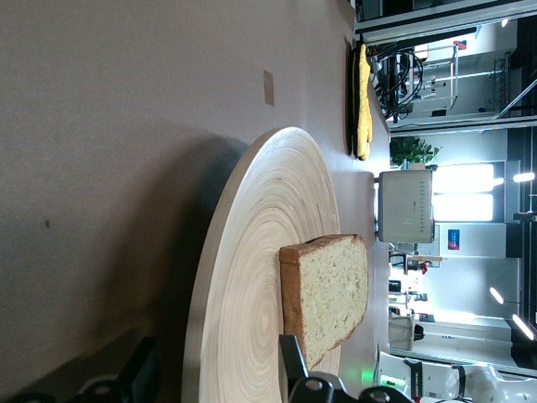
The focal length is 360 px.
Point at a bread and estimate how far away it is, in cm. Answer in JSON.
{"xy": [324, 271], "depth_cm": 33.1}
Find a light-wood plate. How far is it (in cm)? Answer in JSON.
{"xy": [275, 204], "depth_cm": 28.1}
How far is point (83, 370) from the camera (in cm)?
14.4
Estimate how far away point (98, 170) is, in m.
0.149
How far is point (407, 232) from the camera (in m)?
1.182
